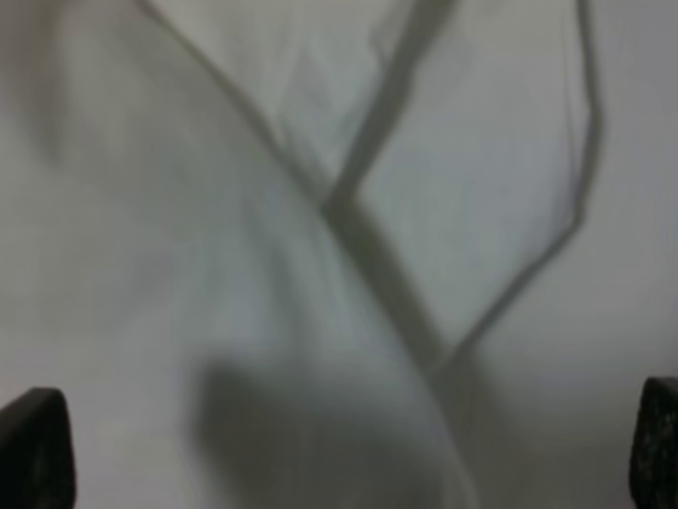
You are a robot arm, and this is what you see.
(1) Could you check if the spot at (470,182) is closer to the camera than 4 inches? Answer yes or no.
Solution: No
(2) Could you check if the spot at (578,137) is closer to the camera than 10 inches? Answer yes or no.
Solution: Yes
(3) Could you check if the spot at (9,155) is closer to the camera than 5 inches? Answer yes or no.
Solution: No
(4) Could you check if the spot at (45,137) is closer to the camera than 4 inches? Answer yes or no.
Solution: No
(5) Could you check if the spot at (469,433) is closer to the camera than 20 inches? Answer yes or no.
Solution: Yes
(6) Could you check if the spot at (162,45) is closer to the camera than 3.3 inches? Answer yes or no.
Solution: No
